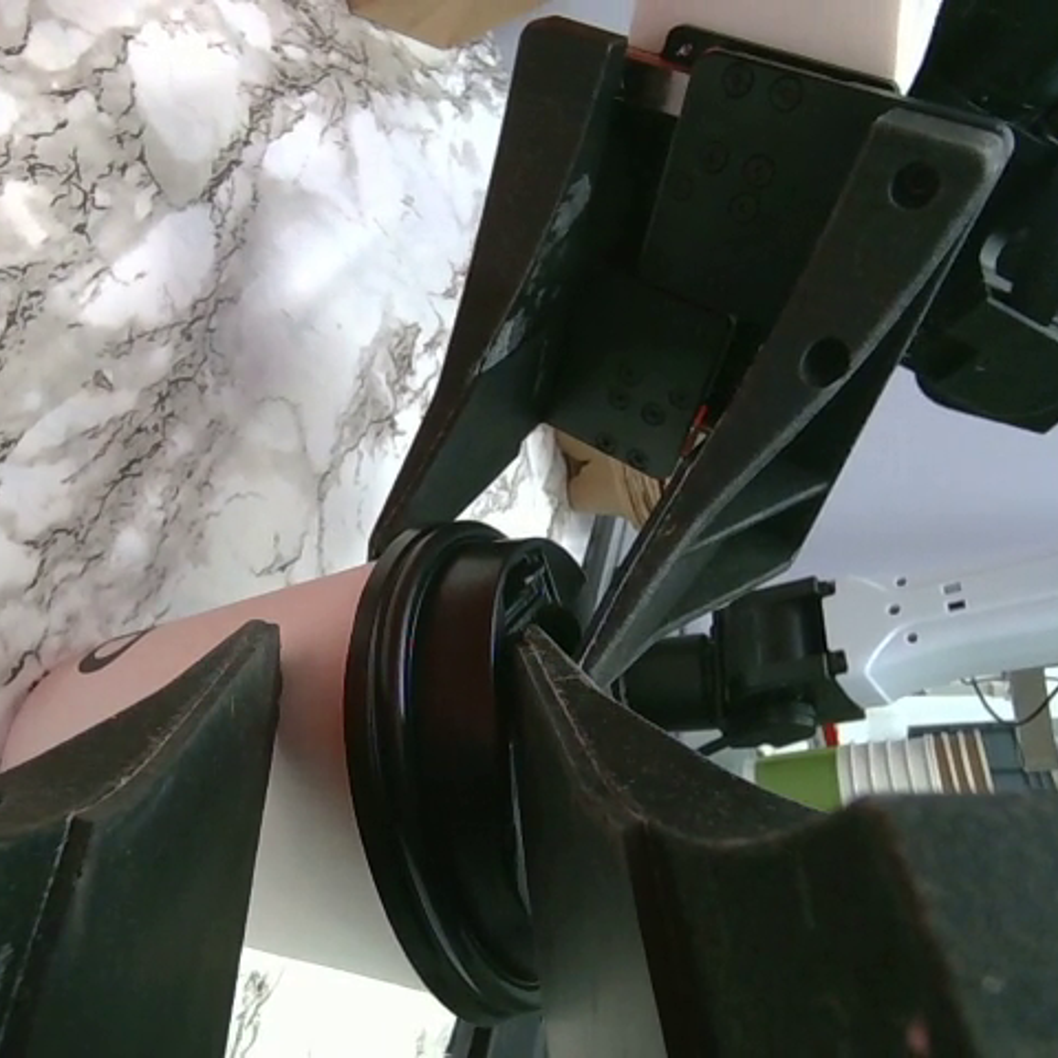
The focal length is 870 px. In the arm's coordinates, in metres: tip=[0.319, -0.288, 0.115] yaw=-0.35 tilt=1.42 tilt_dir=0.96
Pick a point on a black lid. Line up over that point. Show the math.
Black lid: at (444, 761)
Where the gripper would land: (390, 648)
Error right in the picture ≈ -0.003 m
Error up in the picture ≈ -0.020 m
Picture right, in the arm's axes = (cos(yaw), sin(yaw)) = (cos(-0.35), sin(-0.35)) = (0.939, -0.343)
Picture up, in the arm's axes = (-sin(yaw), cos(yaw)) = (0.343, 0.939)
Move = error right × picture right + error up × picture up = -0.003 × (0.939, -0.343) + (-0.020) × (0.343, 0.939) = (-0.010, -0.018) m
Target = tip + move = (0.319, -0.288) + (-0.010, -0.018) = (0.309, -0.306) m
Length of the move = √((-0.010)² + (-0.018)²) = 0.021 m
Lined up to begin with (within 0.02 m)? 0.021 ≥ 0.02, so no
